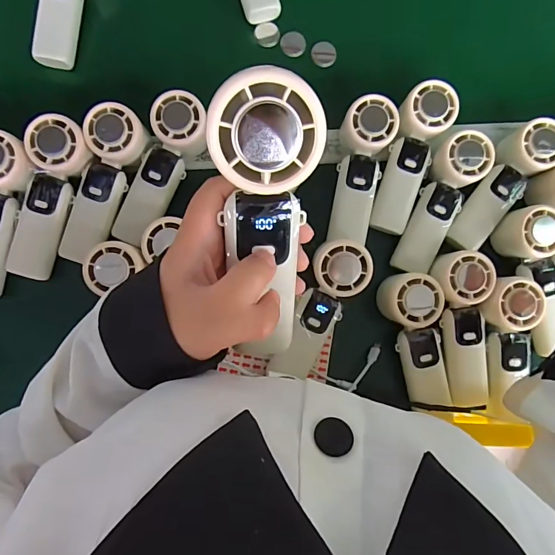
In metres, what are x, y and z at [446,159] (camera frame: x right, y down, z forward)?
(0.183, -0.128, 0.439)

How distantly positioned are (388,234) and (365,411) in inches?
11.40

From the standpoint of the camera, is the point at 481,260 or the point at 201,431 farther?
the point at 481,260

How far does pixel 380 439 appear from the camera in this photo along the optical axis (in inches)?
7.82

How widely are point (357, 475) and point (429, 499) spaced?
32 millimetres

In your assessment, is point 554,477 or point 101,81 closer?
point 554,477

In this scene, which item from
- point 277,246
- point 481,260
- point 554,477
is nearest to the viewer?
point 277,246

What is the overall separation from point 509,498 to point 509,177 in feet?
1.251

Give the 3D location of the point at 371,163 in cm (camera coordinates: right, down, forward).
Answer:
(10.4, -12.5, 44.6)

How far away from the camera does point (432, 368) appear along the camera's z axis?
434 millimetres

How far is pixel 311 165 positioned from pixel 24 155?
1.144ft

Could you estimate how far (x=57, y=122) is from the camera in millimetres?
402

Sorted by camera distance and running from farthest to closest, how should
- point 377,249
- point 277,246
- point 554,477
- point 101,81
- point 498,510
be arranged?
point 101,81, point 377,249, point 554,477, point 277,246, point 498,510

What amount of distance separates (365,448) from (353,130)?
1.110 feet

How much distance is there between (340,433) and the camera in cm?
19.9

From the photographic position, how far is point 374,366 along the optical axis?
0.449m

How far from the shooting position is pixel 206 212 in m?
0.224

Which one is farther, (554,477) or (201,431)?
(554,477)

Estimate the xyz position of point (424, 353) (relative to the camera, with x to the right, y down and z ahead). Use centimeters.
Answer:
(15.5, 8.0, 42.9)

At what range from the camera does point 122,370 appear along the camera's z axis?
0.229m

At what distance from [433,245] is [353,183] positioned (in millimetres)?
111

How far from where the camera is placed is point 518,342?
0.439 metres

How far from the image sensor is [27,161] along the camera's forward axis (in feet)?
1.342
